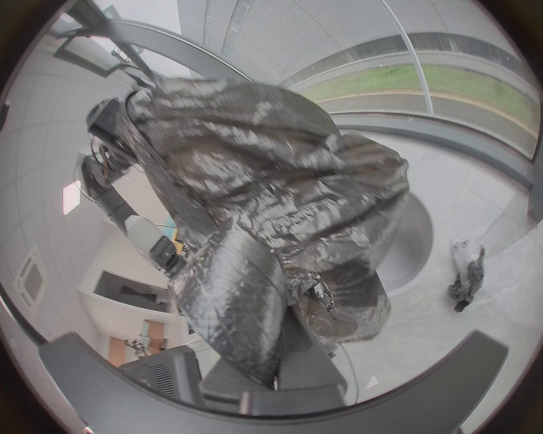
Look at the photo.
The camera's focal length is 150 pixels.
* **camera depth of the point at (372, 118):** 50.9 cm
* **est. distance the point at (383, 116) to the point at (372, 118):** 5.3 cm
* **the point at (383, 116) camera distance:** 46.5 cm
